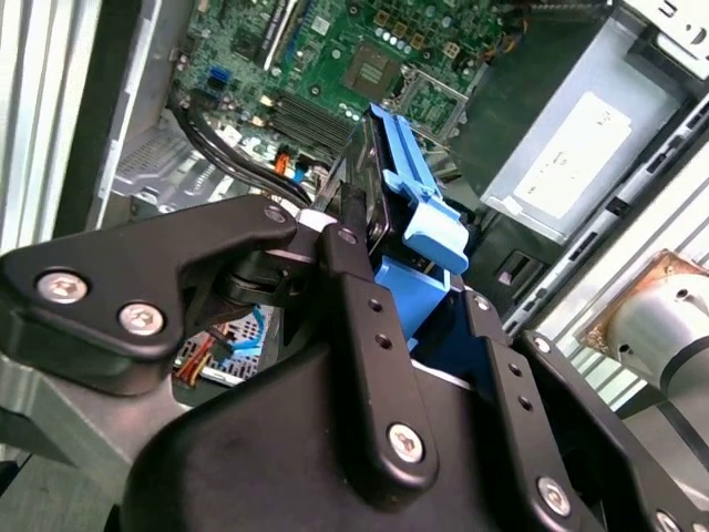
Give me the width of the processor chip at column 370, row 74, please.
Answer:
~4.1 centimetres
Roughly how far is the processor chip at column 370, row 74 from the small chip at column 321, row 24 in the actual scene?
Answer:
~5.9 centimetres
